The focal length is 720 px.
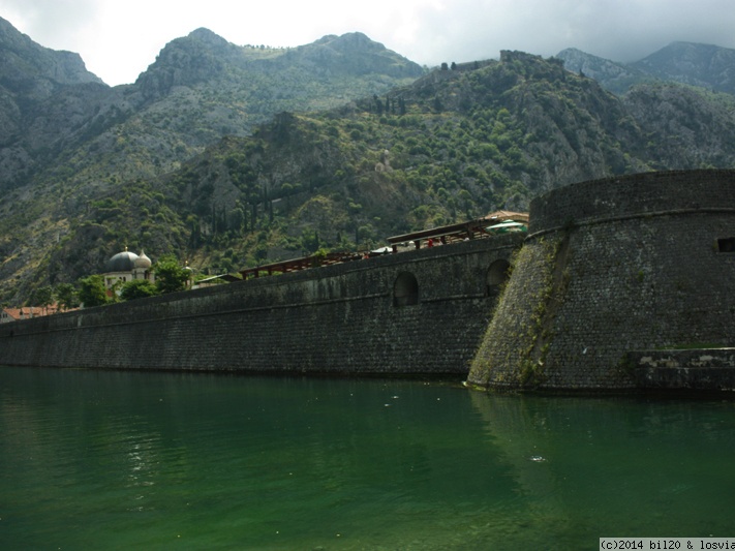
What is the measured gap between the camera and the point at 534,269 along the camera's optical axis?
74.9ft

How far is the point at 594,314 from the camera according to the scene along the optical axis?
20.3m

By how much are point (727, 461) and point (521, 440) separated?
3993 mm

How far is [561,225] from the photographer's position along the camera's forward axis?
22596mm

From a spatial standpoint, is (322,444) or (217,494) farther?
(322,444)

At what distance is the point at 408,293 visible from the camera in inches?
1281

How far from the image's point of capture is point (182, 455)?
16.1 meters

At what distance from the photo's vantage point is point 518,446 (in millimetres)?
14494

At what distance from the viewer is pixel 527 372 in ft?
68.0

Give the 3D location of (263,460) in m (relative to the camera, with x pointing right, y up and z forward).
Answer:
(-2.17, -3.85, 15.00)

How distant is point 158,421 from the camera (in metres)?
22.2

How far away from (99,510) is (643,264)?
15588 mm

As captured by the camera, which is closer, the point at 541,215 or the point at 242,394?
the point at 541,215

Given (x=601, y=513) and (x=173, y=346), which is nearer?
(x=601, y=513)

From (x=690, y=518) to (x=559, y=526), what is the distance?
171 centimetres

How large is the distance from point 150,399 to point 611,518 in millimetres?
22947

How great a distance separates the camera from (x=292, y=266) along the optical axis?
146ft

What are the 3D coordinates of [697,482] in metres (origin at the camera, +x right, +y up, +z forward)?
(5.15, -3.23, 11.13)

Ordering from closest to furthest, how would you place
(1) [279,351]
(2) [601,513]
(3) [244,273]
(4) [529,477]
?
(2) [601,513] < (4) [529,477] < (1) [279,351] < (3) [244,273]

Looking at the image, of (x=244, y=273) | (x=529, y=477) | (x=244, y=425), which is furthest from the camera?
(x=244, y=273)

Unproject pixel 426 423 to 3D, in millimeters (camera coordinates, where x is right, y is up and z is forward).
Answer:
(1491, -3737, 18148)

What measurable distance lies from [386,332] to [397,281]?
2348mm

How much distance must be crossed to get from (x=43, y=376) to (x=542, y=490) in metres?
46.8
